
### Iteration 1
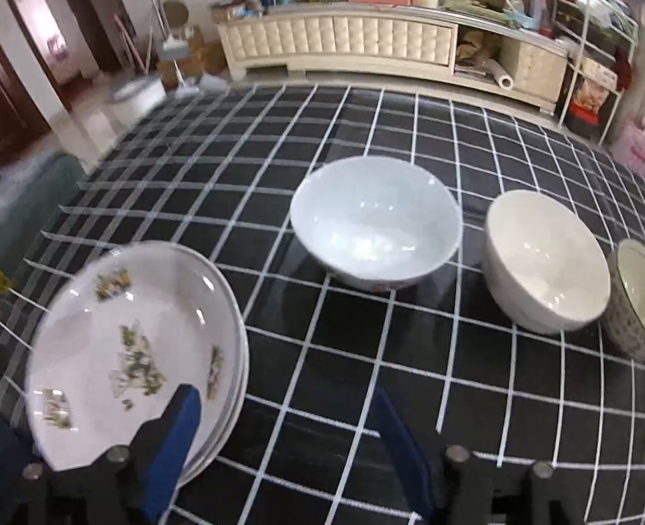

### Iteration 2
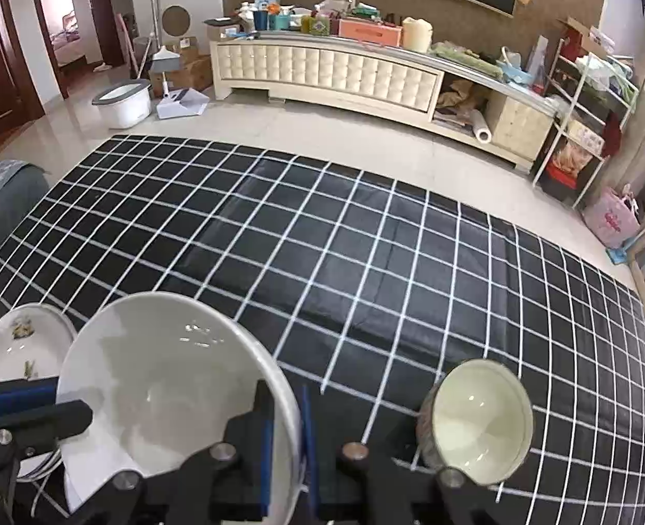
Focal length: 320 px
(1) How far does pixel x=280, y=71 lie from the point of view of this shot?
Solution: 134.2 centimetres.
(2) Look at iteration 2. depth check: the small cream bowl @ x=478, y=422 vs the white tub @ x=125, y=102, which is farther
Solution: The white tub.
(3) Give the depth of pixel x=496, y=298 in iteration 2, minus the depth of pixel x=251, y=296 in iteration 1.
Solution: 10.3 centimetres.
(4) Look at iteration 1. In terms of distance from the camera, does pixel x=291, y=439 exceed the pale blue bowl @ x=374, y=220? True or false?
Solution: False.
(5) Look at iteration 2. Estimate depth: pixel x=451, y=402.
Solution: 23.1 centimetres.
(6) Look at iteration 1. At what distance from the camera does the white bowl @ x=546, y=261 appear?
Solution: 21.2 centimetres.
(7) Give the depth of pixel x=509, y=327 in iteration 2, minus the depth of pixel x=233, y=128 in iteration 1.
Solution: -6.6 centimetres.
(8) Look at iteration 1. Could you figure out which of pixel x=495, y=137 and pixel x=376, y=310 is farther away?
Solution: Pixel x=495, y=137.
